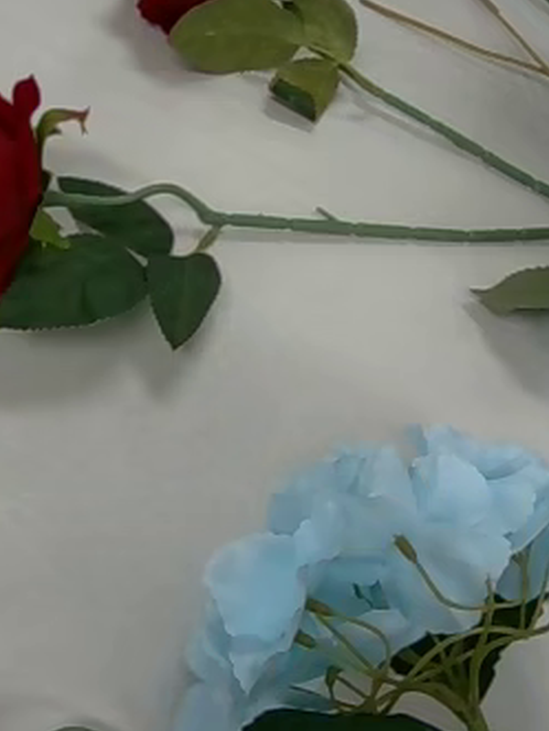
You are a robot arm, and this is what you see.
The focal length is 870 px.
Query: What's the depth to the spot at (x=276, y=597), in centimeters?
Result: 26.9 cm.
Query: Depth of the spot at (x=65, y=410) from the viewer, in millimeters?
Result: It's 348 mm away.
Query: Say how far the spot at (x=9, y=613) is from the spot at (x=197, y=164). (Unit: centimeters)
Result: approx 22.3 cm
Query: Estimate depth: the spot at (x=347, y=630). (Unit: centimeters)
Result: Estimated at 28.9 cm.
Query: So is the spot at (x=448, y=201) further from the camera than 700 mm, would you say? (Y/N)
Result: N.
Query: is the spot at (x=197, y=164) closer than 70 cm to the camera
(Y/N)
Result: Y.
